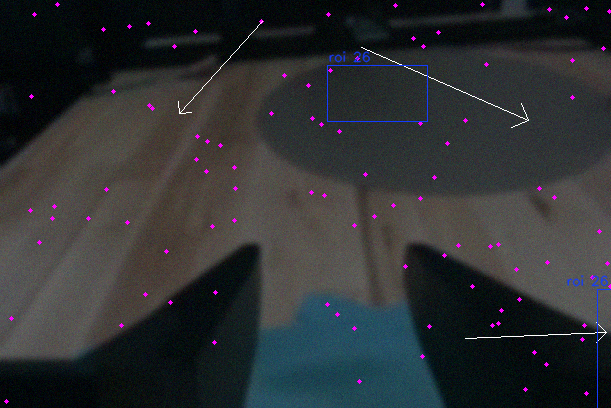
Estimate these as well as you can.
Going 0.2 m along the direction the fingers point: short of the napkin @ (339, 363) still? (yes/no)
no
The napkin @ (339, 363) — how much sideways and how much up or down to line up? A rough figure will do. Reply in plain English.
Centering the claw on the napkin @ (339, 363) means moving it 0.02 m right and 0.11 m down.
